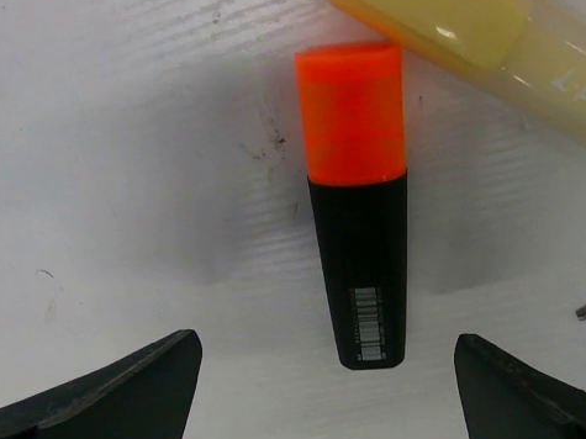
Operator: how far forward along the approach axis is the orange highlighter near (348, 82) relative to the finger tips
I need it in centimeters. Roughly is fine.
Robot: 3 cm
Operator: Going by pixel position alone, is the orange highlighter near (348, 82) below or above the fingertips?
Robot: above
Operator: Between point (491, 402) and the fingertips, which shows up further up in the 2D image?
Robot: the fingertips
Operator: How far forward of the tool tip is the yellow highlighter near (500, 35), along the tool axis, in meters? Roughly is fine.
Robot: 0.03 m
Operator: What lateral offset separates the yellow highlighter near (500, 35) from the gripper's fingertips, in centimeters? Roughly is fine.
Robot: right by 4 cm
